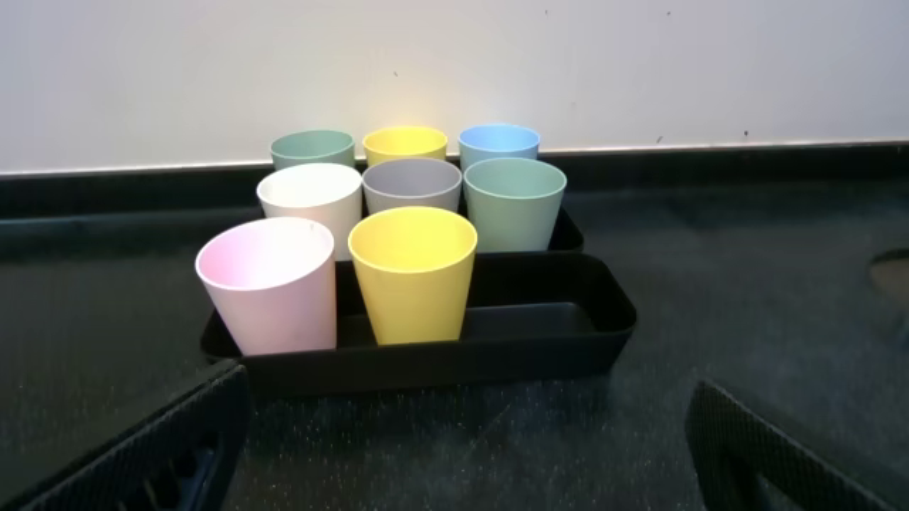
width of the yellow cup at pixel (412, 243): 6.3 centimeters
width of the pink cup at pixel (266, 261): 6.6 centimeters
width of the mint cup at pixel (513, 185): 6.6 centimeters
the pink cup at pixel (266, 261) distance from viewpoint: 28.8 centimeters
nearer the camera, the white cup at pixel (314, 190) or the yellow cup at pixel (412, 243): the yellow cup
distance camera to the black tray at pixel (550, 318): 33.8 centimeters
